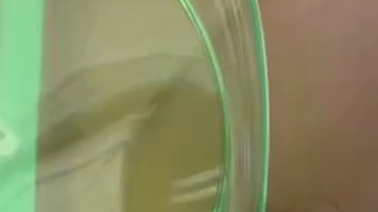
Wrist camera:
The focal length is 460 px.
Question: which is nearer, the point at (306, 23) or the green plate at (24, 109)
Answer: The point at (306, 23).

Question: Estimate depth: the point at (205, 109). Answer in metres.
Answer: 0.111 m.

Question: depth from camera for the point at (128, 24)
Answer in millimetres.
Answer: 117 mm.

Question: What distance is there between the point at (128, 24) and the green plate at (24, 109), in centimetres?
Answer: 3.8 cm.

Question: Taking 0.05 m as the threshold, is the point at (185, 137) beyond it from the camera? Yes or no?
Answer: Yes.

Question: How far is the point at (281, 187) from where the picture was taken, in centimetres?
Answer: 10.2 cm.

